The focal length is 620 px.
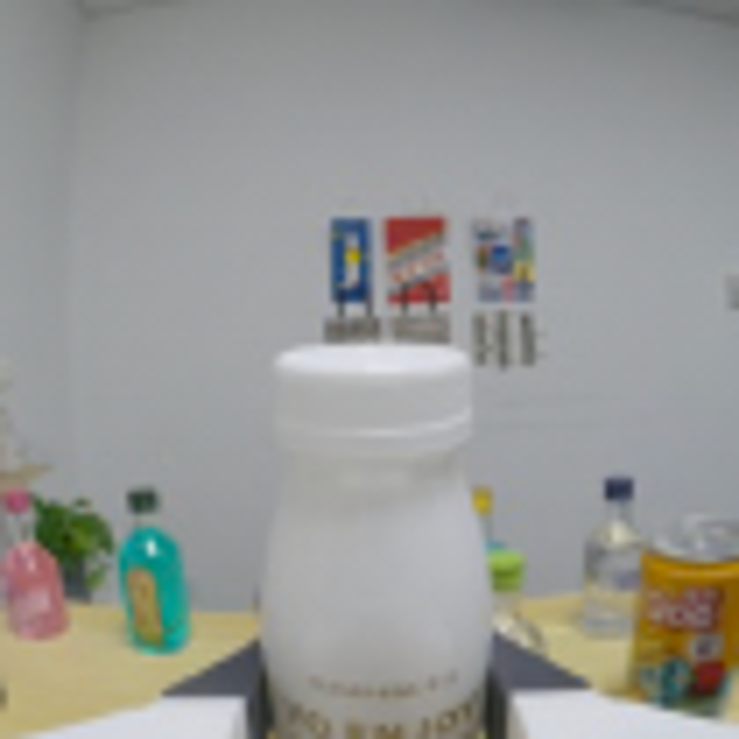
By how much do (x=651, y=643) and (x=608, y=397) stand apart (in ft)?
6.53

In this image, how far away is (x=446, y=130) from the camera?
2.02 m

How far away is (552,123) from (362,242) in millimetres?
828

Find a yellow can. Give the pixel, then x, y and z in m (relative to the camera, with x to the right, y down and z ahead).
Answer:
(693, 615), at (0.131, 0.102, 0.211)

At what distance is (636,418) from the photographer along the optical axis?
208.3 cm

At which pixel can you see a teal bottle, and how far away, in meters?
(151,580), 0.325 meters

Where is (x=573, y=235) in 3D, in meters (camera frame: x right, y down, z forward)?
(0.720, -0.465, 2.049)

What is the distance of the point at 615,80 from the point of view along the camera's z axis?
2.03 m

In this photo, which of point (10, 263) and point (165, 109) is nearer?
point (10, 263)

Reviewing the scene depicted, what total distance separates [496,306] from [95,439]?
1487 mm

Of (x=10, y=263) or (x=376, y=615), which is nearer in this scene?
(x=376, y=615)

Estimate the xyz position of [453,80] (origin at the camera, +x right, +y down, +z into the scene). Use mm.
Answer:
(306, -1029, 2017)

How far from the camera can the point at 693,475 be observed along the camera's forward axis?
2.10 metres

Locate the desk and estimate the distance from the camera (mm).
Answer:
[102,672], 299 mm

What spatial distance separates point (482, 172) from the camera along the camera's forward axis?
2033 mm

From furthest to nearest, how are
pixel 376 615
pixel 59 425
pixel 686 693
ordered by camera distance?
pixel 59 425
pixel 686 693
pixel 376 615

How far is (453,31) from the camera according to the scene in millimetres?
2009

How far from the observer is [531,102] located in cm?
202.5

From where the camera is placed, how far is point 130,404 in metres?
2.04

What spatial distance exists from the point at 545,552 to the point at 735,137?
5.941 ft
